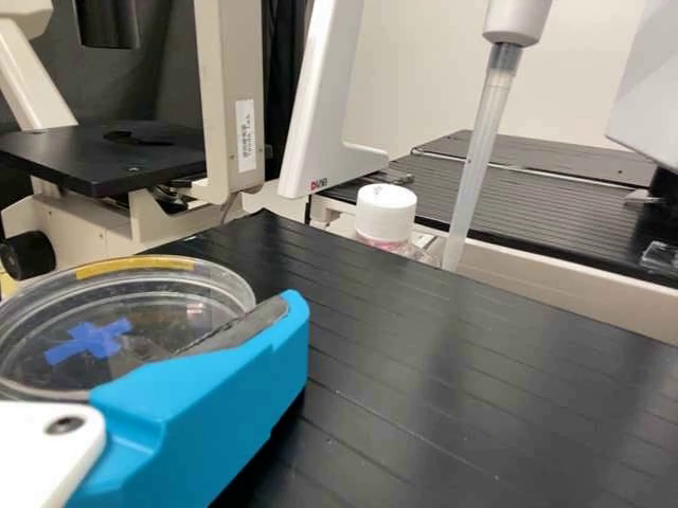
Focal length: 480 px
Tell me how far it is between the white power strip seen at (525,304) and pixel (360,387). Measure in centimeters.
White power strip not visible

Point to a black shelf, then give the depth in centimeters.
(456,370), 19.2cm

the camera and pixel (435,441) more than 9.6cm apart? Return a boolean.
True

